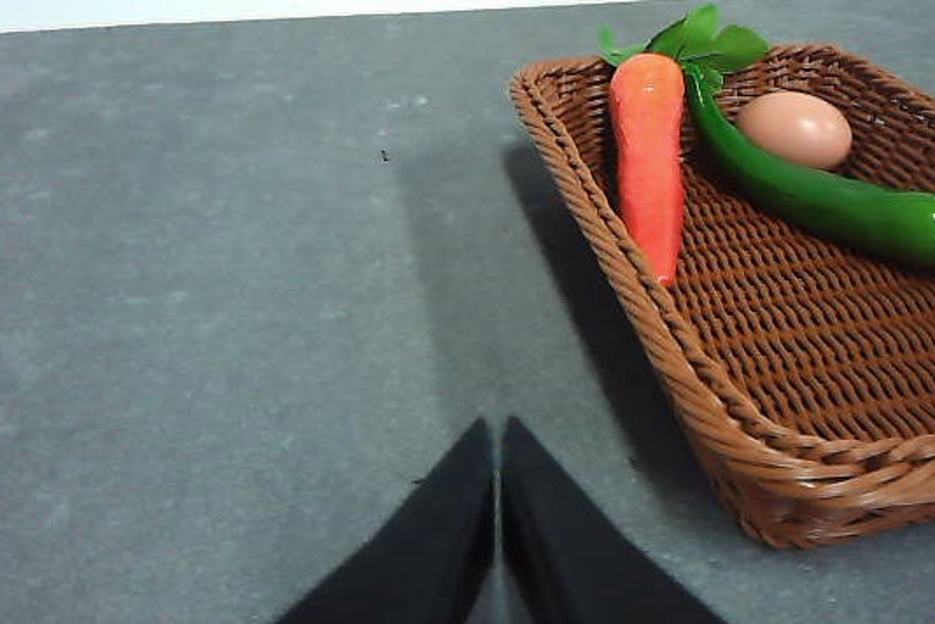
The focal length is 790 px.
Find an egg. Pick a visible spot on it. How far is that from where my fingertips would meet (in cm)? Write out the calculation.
Where the fingertips would meet: at (504, 439), depth: about 12.3 cm
Egg: at (795, 130), depth: about 40.2 cm
Ahead = object depth - fingertip depth = 40.2 - 12.3 = 27.9 cm
Right of the fingertips: about 14.9 cm
Down from the fingertips: about -8.9 cm
Straight-line distance = sqrt(ahead^2 + right^2 + down^2) = sqrt(27.9^2 + 14.9^2 + (-8.9)^2) = 32.9 cm
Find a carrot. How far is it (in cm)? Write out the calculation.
Position in the image: (652, 162)
Edge pixels: (617, 169), (680, 169)
Apparent size = 680 - 617 = 63 px
Physical size: about 2.9 cm
Depth = focal length * physical size / apparent size = 790 * 2.9 / 63 = 36.4 cm
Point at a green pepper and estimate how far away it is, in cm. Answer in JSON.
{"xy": [836, 202], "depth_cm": 35.8}
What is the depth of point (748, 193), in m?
0.398
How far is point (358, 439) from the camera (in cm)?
28.8
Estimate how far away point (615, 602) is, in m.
0.074
